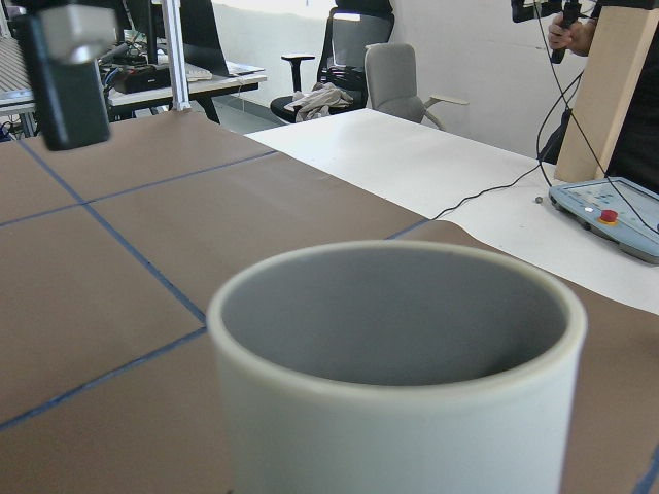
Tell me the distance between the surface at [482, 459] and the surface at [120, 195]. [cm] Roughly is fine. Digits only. 82
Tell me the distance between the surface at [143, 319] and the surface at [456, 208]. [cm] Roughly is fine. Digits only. 71
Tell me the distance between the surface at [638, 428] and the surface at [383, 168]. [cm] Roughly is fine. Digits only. 88
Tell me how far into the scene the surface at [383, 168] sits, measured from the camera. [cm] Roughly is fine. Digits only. 122
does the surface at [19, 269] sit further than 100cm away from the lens No.
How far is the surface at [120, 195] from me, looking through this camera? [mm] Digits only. 813
